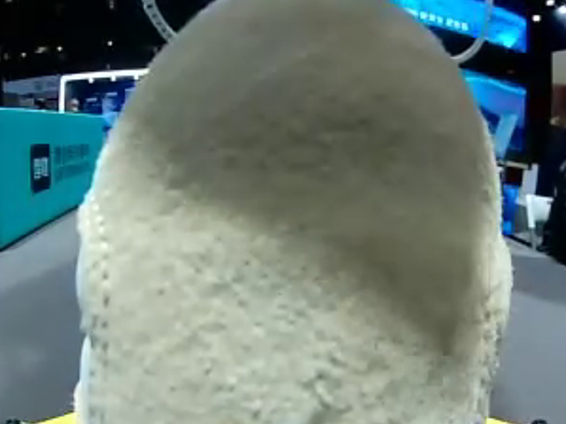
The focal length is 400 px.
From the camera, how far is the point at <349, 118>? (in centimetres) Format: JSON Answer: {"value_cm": 5.5}
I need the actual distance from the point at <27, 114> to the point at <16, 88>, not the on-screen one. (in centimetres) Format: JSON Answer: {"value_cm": 566.5}
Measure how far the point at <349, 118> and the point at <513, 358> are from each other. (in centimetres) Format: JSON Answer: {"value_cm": 19.8}
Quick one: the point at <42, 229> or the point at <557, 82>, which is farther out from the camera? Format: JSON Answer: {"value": "point at <557, 82>"}
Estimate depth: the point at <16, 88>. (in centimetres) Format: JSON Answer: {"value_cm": 452.4}
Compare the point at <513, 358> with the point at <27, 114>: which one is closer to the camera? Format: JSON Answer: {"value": "point at <513, 358>"}
